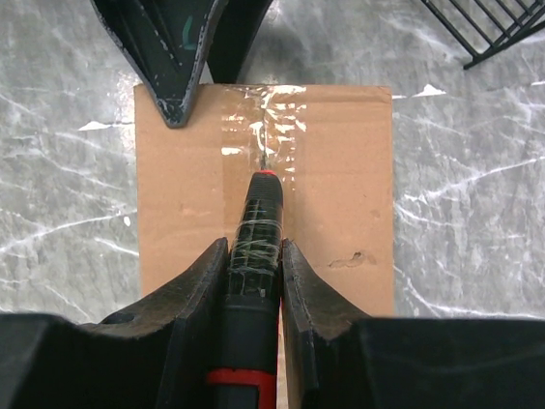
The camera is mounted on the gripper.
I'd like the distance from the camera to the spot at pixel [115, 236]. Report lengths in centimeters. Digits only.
33.5
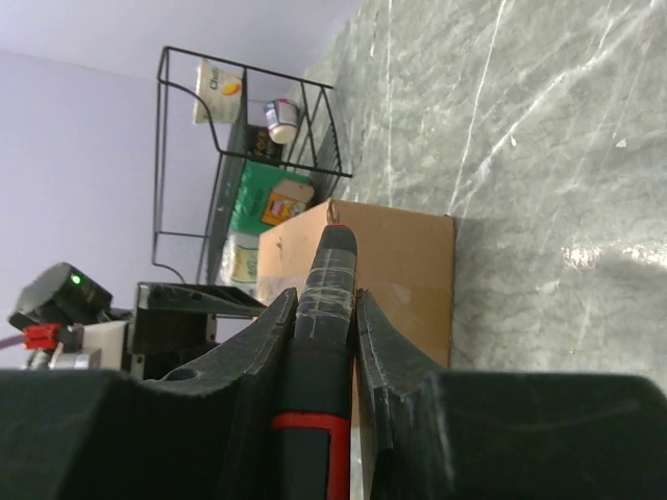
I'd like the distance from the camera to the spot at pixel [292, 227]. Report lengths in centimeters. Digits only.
38.6
